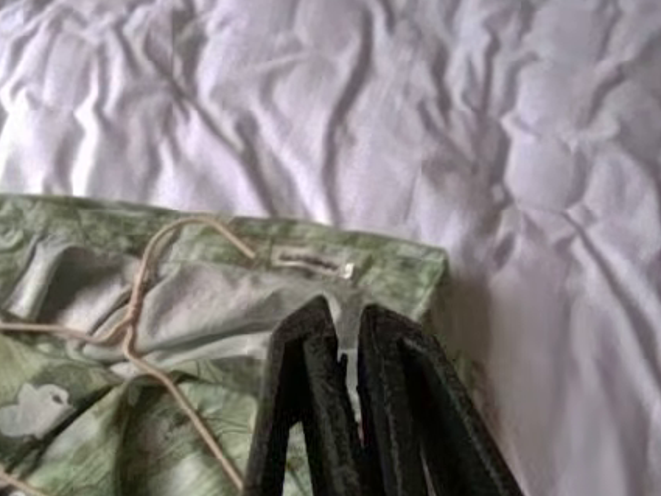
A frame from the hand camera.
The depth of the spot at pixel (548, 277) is 0.742 m.
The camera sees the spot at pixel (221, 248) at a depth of 0.685 m.
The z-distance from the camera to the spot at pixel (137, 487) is 0.601 m.
